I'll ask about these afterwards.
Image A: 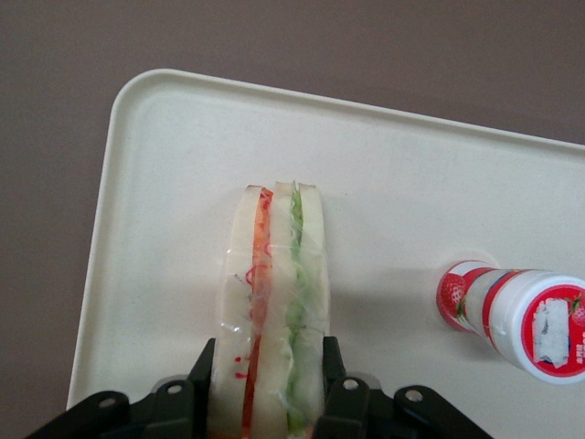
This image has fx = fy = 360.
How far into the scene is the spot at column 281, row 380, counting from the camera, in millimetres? 127 mm
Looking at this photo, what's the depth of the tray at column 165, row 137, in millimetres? 232 mm
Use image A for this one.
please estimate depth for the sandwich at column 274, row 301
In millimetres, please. 150 mm
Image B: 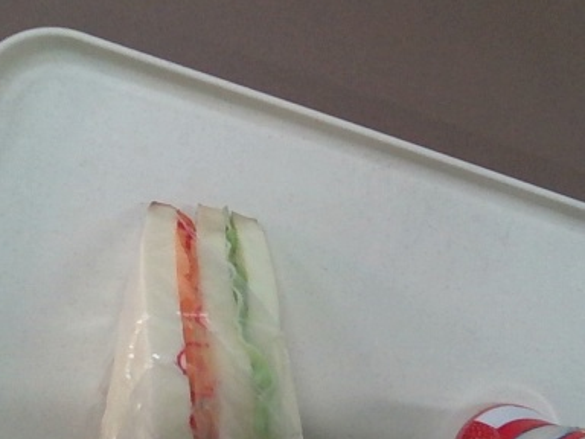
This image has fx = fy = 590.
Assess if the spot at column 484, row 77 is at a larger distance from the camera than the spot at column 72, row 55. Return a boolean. True
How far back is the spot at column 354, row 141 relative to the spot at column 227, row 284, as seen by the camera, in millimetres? 50 mm
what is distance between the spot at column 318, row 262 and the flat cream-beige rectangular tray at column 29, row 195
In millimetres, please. 121 mm
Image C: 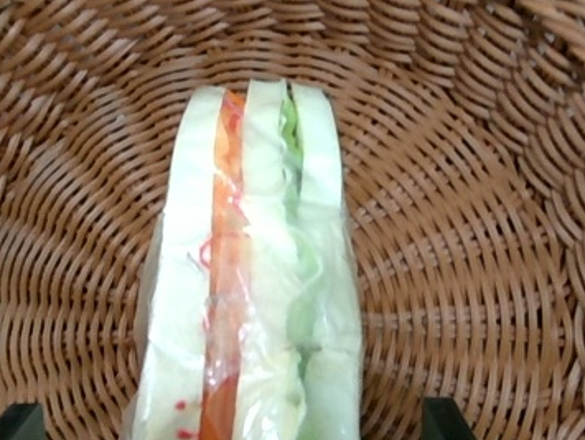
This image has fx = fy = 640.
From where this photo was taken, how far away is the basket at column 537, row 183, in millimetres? 220 mm
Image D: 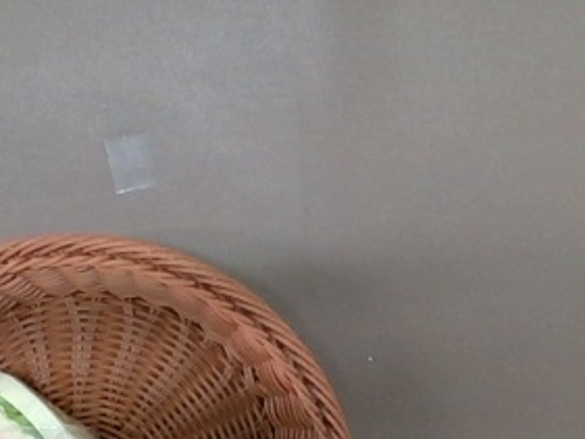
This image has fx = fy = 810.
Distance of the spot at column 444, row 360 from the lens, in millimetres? 482 mm
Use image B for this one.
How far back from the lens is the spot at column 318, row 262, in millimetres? 249 mm
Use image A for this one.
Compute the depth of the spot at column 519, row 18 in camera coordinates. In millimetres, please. 255 mm
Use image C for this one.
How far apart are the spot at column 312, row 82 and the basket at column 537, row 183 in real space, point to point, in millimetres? 87 mm
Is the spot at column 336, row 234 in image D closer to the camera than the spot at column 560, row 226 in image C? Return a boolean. False
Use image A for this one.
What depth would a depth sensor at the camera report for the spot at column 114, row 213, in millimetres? 227 mm
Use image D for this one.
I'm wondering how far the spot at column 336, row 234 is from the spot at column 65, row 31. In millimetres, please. 186 mm
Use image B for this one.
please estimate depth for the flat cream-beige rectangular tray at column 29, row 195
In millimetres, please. 230 mm
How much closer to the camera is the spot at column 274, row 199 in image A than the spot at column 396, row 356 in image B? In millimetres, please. 47 mm
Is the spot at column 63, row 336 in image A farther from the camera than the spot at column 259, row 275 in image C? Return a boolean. True
